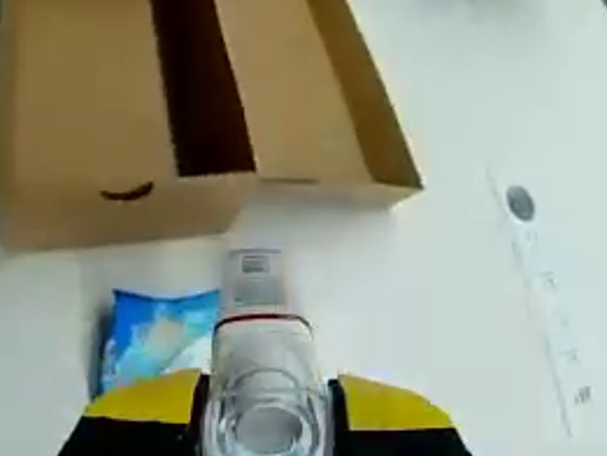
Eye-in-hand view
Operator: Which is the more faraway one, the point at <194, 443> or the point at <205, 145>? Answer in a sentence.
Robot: The point at <205, 145>, it's more distant.
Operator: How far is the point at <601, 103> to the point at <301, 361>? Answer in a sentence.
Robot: They're about 73.2 cm apart.
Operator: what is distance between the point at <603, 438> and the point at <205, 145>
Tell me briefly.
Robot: Approximately 48.1 cm.
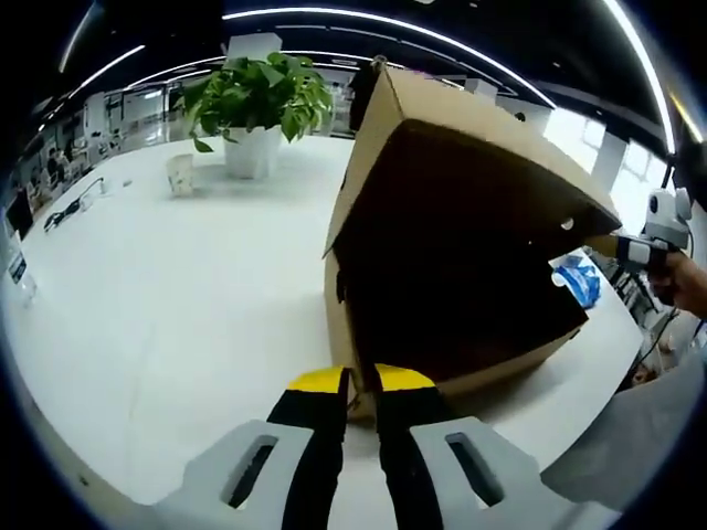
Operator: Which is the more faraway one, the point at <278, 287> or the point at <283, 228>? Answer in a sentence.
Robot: The point at <283, 228>, it's more distant.
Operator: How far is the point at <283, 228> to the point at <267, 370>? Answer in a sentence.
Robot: They're about 23.0 cm apart.
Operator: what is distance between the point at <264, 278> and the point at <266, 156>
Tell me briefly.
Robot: Approximately 33.7 cm.
